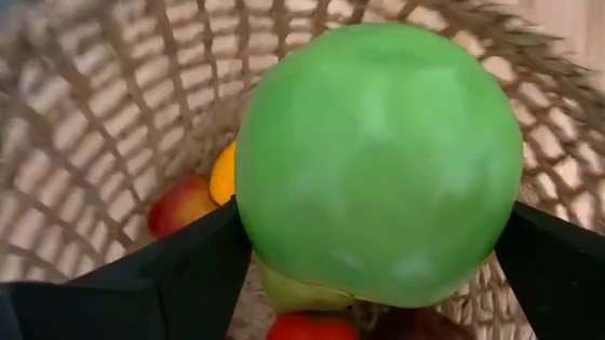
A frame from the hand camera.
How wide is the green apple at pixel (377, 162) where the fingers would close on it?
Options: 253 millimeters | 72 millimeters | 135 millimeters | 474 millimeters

72 millimeters

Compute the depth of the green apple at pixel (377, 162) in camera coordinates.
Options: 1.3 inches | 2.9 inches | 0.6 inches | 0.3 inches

2.9 inches

